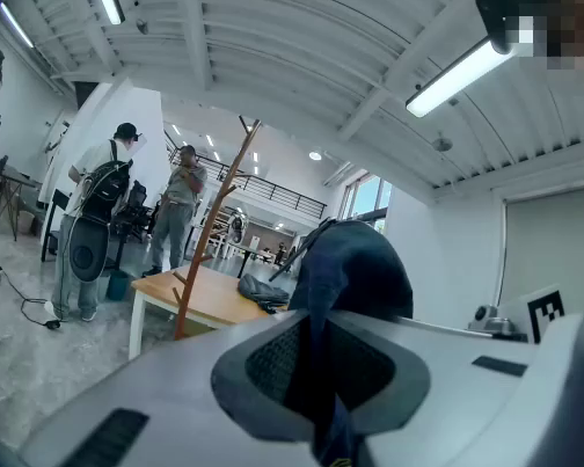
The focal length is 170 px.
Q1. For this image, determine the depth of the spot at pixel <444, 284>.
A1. 2.01 m

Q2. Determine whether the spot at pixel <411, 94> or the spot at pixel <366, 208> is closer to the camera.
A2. the spot at pixel <411, 94>

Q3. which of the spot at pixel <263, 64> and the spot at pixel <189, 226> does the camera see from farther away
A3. the spot at pixel <189, 226>

